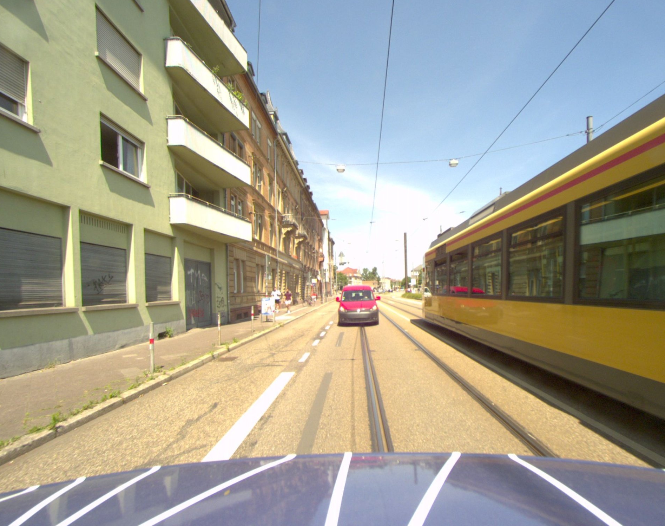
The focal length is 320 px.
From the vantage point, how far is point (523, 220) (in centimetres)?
505

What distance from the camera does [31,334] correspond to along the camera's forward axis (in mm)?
6581

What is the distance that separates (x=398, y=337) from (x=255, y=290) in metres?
12.4

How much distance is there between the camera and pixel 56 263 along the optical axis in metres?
7.53

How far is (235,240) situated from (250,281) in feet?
18.8

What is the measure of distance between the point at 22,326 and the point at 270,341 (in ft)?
21.0

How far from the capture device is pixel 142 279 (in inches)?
396

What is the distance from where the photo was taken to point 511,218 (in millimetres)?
5407

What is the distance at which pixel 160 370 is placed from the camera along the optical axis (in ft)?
22.7

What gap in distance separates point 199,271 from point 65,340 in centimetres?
679

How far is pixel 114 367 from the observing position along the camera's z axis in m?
7.43

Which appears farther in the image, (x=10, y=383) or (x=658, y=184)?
(x=10, y=383)

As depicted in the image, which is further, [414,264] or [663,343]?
[414,264]

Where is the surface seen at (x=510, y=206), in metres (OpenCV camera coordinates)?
(3.34, -1.04, 5.93)

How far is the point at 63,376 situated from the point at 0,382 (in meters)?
0.93

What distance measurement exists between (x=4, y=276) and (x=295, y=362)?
5886mm

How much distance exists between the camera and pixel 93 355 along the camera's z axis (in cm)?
798

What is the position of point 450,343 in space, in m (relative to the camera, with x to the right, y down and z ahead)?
(3.46, 2.34, 8.99)

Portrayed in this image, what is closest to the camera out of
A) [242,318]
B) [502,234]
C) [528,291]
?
[528,291]

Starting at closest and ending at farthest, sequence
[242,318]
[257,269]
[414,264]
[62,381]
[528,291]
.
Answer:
[528,291] → [62,381] → [242,318] → [257,269] → [414,264]

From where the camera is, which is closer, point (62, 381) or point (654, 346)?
point (654, 346)

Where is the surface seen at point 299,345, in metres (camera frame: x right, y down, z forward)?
(-1.02, 2.64, 9.99)

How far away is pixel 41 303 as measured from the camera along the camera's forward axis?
7100mm
